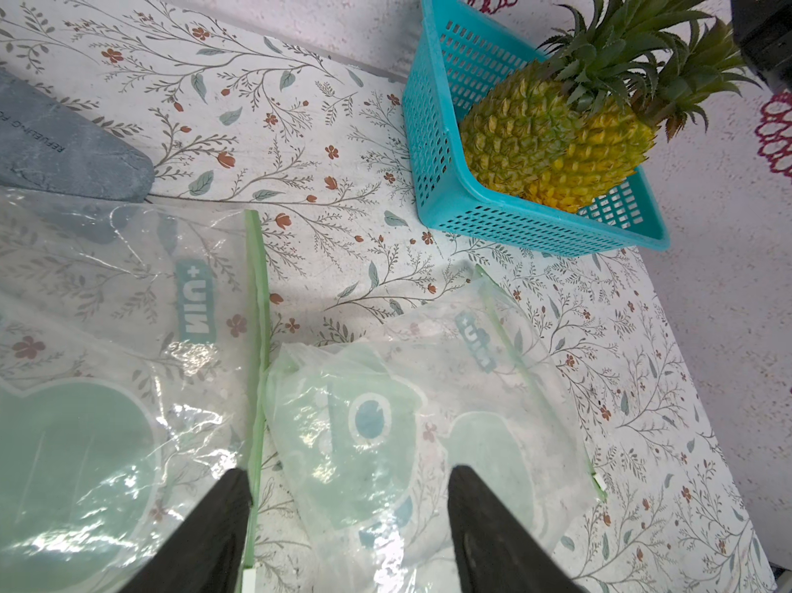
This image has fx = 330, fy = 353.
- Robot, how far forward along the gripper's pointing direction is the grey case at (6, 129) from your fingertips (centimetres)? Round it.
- 18 centimetres
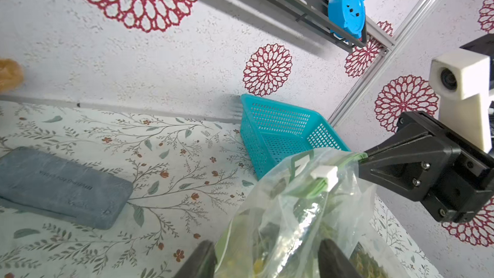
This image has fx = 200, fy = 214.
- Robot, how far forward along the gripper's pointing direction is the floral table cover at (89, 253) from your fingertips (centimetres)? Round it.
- 11 centimetres
